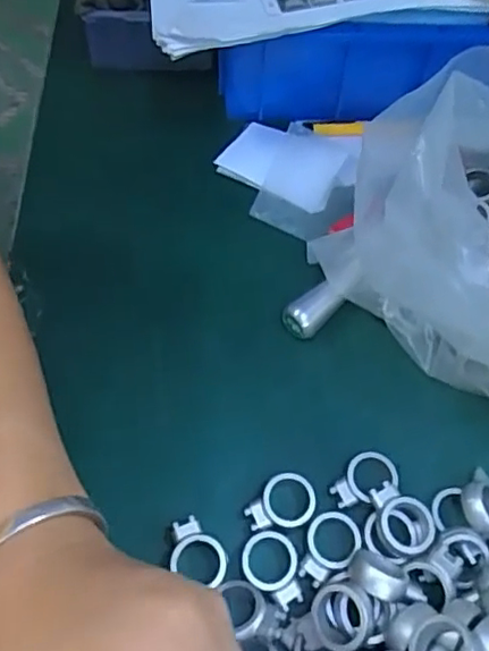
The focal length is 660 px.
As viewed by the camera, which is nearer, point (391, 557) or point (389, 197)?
point (391, 557)

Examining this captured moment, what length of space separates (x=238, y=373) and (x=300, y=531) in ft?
0.288

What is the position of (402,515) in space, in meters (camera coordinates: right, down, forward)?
(0.076, 0.090, 0.323)

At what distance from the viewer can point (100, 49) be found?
1.550 feet

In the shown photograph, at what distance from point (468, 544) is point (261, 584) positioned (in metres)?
0.099

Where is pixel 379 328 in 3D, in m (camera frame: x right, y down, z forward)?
(0.079, 0.001, 0.381)

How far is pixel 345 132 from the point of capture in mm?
450

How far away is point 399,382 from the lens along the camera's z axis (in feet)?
1.203

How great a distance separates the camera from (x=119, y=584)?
20.7 centimetres

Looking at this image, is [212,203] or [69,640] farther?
[212,203]

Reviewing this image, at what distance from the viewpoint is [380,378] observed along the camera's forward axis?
1.208 feet

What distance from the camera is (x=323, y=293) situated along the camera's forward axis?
0.374 metres

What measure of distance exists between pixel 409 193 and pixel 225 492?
179 mm

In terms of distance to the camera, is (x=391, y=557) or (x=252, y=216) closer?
(x=391, y=557)

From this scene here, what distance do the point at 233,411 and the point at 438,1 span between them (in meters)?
0.266

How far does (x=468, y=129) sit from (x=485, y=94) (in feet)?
0.070

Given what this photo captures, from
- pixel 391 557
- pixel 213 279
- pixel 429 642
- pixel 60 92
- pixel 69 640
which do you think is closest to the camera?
pixel 69 640

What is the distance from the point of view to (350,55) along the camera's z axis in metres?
0.410

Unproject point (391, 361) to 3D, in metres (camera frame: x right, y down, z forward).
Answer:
(0.084, 0.019, 0.373)

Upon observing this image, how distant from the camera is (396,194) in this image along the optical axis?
0.344 metres

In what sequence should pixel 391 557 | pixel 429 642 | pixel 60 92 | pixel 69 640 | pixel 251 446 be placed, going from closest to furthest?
pixel 69 640 → pixel 429 642 → pixel 391 557 → pixel 251 446 → pixel 60 92

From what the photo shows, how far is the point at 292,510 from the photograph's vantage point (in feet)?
1.064

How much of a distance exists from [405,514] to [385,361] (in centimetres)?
8.6
